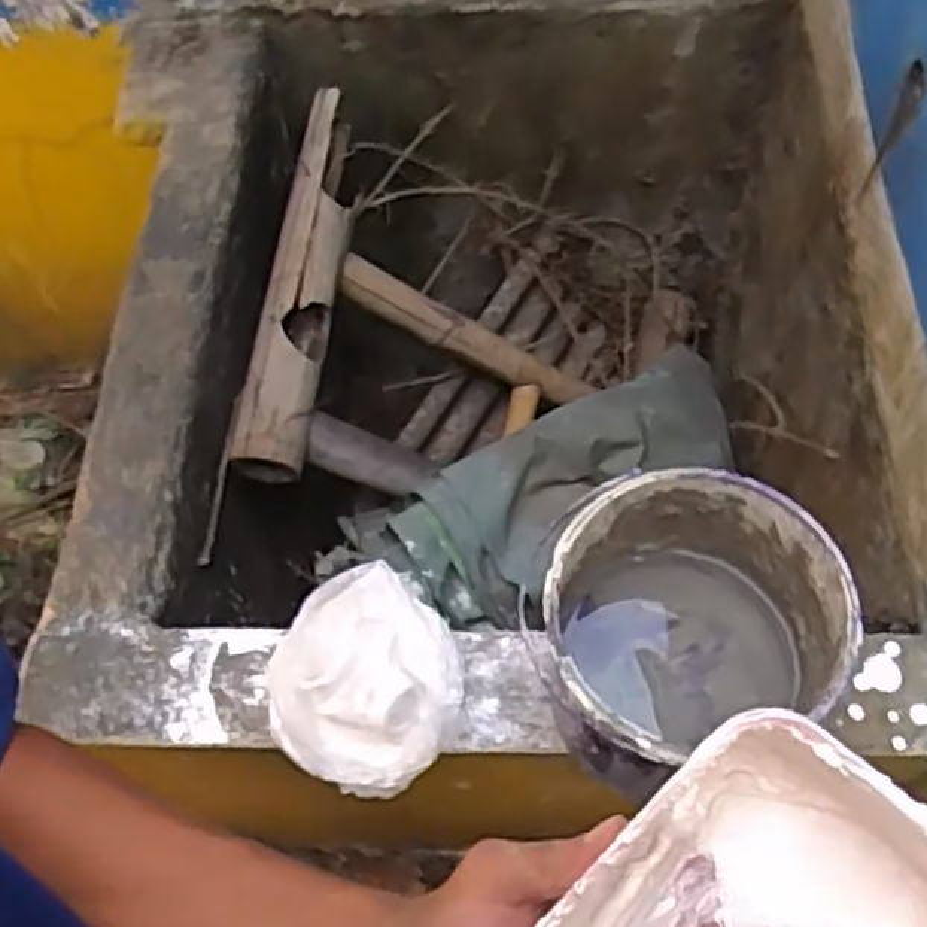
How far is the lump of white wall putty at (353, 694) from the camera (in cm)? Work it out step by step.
Edges: (366, 563), (366, 798)
Physical span: about 17.2 cm
Span in the image = 798 - 563 = 235 px
Focal length: about 990 px
Distance from the camera = focal length * physical span / span in the image = 990 * 17.2 / 235 = 72.5 cm
